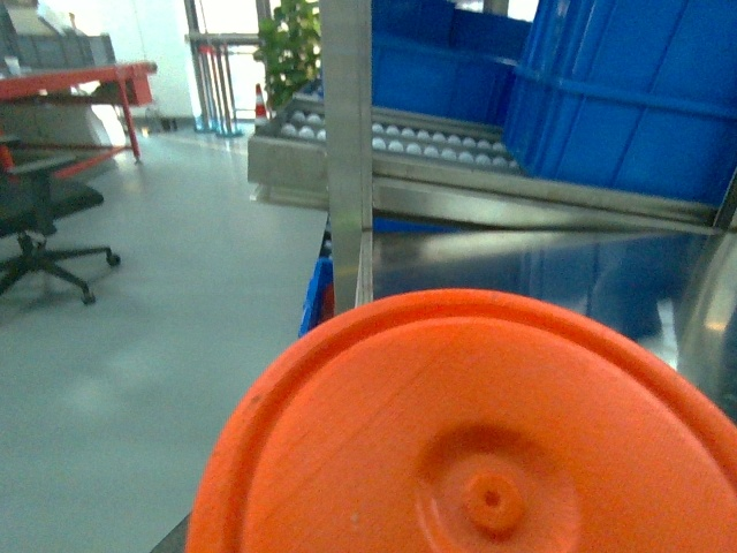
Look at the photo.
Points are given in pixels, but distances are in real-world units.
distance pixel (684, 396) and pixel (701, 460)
12 mm

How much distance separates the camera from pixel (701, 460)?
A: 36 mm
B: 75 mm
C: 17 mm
B

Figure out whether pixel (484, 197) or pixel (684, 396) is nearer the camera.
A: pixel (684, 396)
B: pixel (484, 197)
A

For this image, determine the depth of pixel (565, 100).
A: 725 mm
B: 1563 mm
A

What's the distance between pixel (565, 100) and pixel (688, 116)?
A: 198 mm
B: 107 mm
A

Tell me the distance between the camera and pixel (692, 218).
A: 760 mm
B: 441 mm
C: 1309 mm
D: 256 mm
A

